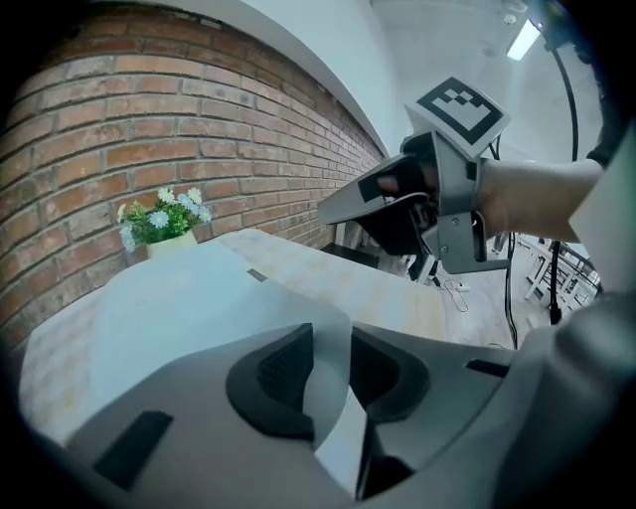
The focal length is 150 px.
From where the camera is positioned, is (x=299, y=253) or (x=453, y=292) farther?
(x=453, y=292)

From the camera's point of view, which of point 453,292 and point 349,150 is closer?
point 349,150

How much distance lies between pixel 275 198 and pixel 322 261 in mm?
392

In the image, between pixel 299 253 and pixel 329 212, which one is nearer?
pixel 329 212

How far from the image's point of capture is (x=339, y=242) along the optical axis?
1227mm

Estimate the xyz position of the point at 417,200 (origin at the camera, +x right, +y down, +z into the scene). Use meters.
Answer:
(0.077, -0.041, 0.101)

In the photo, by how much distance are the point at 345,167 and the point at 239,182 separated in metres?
0.89

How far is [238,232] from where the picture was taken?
1.548ft

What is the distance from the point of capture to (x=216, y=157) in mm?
338

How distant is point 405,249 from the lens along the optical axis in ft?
0.50

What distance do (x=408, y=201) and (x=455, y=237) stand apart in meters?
0.04

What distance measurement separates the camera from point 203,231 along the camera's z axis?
0.38 meters

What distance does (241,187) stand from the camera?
0.45 meters

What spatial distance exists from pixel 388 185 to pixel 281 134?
23.95 inches

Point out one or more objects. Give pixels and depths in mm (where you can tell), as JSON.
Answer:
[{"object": "dark wedge", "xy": [388, 204], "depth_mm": 108}, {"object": "lid", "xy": [190, 299]}]

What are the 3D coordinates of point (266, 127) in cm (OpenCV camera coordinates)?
(-18.7, -45.1, 43.3)

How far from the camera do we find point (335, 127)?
30.80 inches

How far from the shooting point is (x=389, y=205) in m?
0.11
